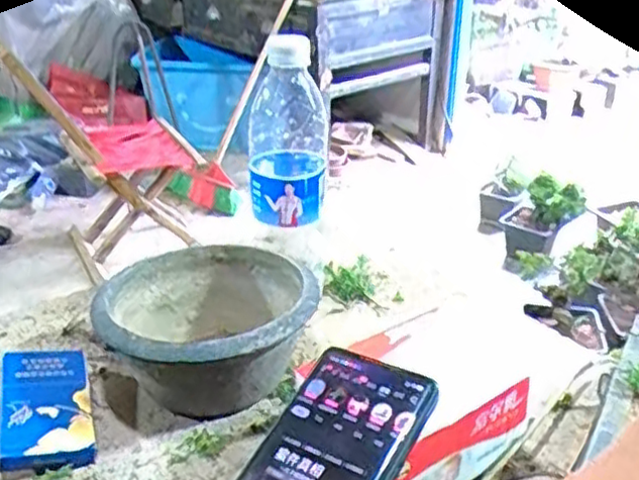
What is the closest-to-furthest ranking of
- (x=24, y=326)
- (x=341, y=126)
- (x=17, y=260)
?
(x=24, y=326) < (x=17, y=260) < (x=341, y=126)

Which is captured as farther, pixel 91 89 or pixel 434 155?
pixel 434 155

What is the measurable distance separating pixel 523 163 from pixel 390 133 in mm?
495

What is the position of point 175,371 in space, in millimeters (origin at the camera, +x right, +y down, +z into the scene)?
(-89, 81, 444)

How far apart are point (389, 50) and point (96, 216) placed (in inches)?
38.36

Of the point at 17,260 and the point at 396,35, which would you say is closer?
the point at 17,260

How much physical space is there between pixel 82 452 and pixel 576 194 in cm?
163.1

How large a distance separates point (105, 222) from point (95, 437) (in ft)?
4.57

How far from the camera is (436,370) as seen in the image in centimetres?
43.6

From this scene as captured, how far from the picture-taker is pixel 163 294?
0.54 metres

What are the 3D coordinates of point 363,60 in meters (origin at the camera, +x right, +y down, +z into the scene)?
(0.129, -0.520, 2.083)

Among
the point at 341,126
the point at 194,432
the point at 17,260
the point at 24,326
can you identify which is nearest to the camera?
the point at 194,432

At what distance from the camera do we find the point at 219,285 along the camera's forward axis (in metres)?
0.56

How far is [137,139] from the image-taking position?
1.74 metres

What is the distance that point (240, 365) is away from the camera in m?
0.46

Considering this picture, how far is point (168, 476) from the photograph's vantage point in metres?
0.44

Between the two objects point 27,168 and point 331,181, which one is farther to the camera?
point 331,181

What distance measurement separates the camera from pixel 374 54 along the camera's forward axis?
2.11 m

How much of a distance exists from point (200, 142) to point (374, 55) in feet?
2.05

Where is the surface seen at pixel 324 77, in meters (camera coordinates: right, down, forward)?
(0.014, -0.449, 1.991)

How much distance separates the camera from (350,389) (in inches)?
15.66

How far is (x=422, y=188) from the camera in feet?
7.75

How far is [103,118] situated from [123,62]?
187 mm
